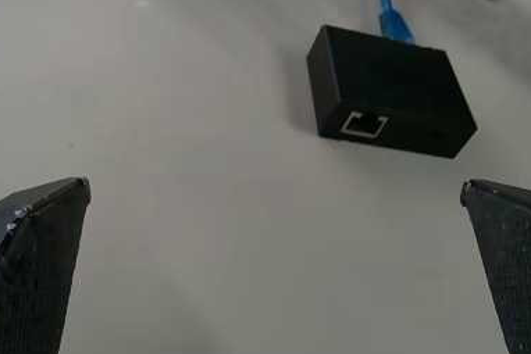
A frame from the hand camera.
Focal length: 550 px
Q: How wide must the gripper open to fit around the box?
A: 0.058 meters
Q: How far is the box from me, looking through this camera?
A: 0.192 meters
